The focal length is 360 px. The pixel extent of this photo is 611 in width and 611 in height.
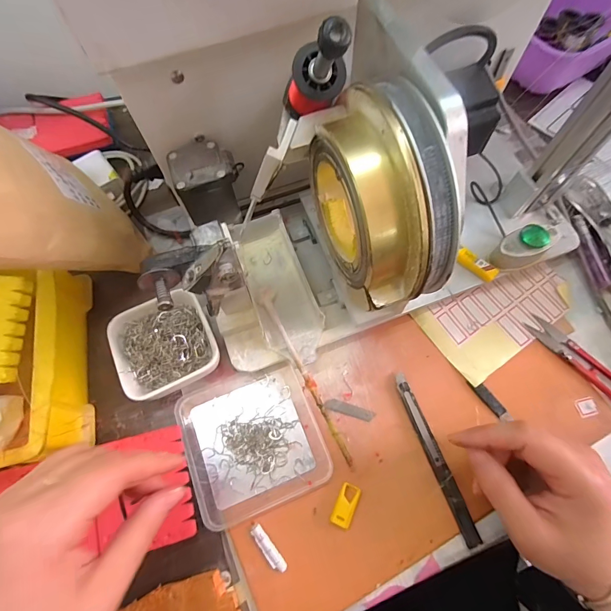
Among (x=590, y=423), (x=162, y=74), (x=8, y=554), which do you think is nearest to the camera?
(x=8, y=554)

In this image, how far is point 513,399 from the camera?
0.304m

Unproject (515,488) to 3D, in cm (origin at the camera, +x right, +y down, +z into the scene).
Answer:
(13.1, 11.4, 22.2)

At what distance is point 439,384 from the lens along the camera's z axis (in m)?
0.312

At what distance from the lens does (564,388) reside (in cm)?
30.9

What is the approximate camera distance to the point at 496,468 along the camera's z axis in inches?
8.96

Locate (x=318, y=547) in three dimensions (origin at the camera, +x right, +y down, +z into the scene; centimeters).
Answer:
(1.0, 18.3, 27.0)

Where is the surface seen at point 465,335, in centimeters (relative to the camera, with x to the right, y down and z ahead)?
(14.7, 2.8, 32.6)

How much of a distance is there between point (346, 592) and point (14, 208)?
335 mm

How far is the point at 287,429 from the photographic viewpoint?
0.983ft

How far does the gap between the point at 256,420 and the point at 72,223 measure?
204 mm

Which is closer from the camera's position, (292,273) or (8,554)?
(8,554)

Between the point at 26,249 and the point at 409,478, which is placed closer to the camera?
the point at 26,249

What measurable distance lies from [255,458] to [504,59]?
1.356 feet

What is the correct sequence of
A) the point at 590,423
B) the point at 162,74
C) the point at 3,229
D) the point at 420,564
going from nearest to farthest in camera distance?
1. the point at 3,229
2. the point at 162,74
3. the point at 420,564
4. the point at 590,423

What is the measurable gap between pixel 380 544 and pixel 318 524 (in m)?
0.049

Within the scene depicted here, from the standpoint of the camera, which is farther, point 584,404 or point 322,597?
point 584,404

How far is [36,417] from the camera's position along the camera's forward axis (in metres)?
0.242

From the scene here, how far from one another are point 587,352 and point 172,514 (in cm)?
37.1

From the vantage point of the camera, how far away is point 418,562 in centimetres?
26.5

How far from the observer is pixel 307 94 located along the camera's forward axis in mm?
180

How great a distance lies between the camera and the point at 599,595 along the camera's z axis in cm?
22.3
